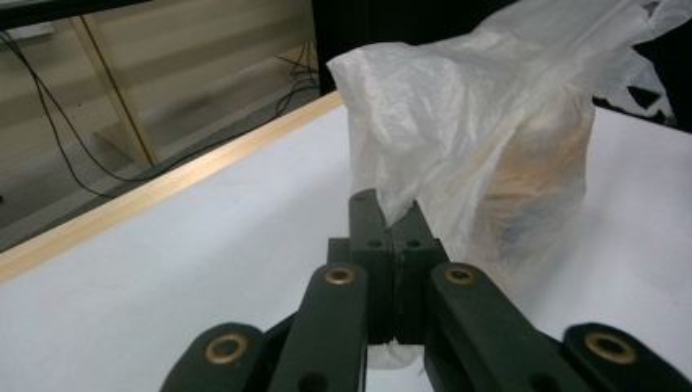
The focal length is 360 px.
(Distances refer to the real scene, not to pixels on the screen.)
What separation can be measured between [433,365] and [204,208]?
0.374 metres

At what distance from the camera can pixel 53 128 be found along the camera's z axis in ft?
3.908

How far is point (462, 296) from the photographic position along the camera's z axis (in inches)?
2.60

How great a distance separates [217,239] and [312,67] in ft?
7.289

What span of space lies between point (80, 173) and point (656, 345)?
1.889 m

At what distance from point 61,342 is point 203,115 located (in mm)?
1800

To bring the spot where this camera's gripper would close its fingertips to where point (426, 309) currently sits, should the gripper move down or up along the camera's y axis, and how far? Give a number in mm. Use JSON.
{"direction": "down", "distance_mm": 18}

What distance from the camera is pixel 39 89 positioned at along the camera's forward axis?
1119mm

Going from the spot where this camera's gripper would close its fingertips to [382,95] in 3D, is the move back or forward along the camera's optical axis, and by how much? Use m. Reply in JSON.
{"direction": "forward", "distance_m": 0.022}

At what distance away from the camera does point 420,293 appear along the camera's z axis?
3.19 inches

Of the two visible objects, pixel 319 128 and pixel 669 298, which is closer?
pixel 669 298

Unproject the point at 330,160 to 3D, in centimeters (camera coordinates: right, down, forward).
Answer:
(-2.1, -4.7, 46.8)

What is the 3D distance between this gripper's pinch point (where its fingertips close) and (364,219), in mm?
17

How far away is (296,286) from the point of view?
12.91 inches

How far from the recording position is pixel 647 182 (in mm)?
429

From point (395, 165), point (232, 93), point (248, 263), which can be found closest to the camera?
point (395, 165)

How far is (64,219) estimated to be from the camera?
1330mm

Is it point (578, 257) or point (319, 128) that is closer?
point (578, 257)

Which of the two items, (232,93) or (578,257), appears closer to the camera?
(578,257)

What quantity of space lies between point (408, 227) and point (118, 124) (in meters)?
1.643

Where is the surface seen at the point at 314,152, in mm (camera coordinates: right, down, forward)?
(-44, -59, 483)

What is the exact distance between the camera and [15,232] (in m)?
1.291

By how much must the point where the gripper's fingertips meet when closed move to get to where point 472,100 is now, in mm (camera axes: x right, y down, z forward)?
(39, -45, 24)

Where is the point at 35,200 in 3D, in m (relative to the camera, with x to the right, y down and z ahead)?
(-1.248, 0.015, 1.409)

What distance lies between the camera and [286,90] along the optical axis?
2170 millimetres

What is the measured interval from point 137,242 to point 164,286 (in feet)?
0.230

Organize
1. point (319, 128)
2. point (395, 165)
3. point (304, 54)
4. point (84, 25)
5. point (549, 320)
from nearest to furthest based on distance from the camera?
1. point (395, 165)
2. point (549, 320)
3. point (319, 128)
4. point (84, 25)
5. point (304, 54)
